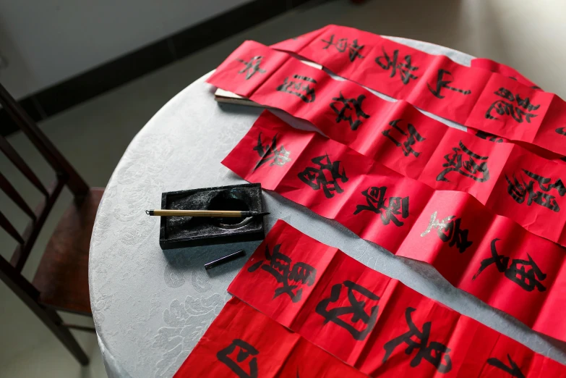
The estimated depth of the chair seat from the camera is 1.69 m.
The length of the black ink stone is about 0.21 m.
The overall length of the calligraphy brush works out to 0.24 m.
For the calligraphy brush, the width is 0.01 m.
From the image, the width of the black ink stone is estimated at 0.11 m.
The calligraphy brush appears at a camera distance of 1.32 m.
